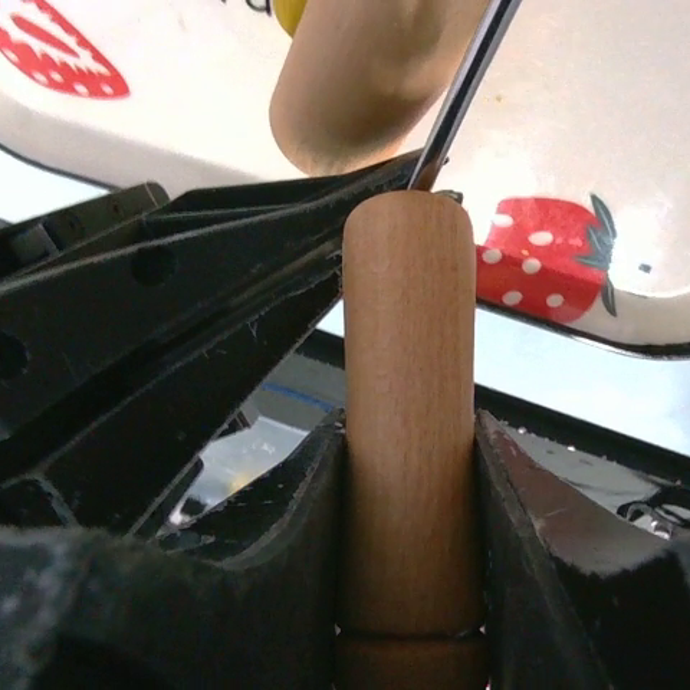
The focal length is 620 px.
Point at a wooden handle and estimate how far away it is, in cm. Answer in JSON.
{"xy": [410, 568], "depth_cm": 10.9}
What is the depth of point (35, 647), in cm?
3.1
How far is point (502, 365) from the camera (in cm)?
34.1
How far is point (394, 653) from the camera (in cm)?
10.6
